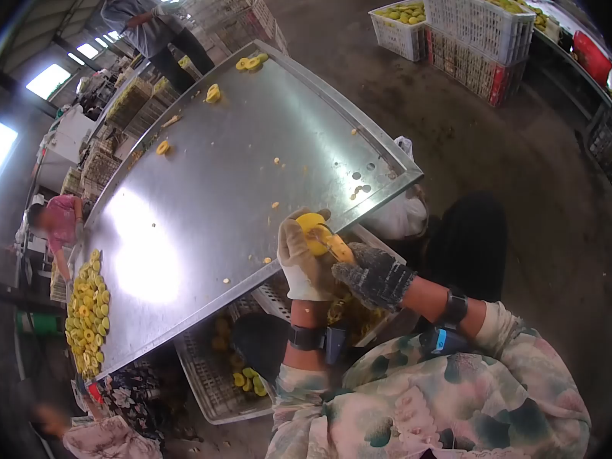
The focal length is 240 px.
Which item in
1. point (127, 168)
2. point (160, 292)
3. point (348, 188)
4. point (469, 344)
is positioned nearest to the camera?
point (469, 344)

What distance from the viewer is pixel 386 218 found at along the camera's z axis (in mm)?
596

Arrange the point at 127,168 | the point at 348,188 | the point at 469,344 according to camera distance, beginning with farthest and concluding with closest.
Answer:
the point at 127,168, the point at 348,188, the point at 469,344

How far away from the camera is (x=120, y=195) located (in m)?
0.936

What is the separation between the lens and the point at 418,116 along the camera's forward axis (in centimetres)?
86.2

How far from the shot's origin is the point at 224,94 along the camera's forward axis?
2.662 ft

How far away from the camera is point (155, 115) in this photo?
1681mm

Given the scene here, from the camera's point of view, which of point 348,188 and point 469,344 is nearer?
point 469,344

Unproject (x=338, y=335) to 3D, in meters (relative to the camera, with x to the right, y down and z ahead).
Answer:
(0.046, 0.150, 0.306)

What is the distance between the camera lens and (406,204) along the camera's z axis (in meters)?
0.589

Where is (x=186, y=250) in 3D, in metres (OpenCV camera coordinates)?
(-0.359, 0.060, 0.638)

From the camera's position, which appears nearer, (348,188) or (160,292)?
(348,188)

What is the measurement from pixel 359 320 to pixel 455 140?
0.801 meters

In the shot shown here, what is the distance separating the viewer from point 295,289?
323mm

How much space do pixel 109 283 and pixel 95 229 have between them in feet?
1.654

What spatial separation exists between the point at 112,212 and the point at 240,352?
1.042m

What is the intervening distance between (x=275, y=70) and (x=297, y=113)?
297 mm

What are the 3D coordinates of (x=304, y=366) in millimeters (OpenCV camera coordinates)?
(-2, 210, 318)

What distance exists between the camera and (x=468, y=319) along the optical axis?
0.811ft

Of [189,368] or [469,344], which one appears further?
[189,368]

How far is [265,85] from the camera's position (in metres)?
0.714

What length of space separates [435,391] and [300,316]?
216 millimetres

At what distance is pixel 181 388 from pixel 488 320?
49.33 inches
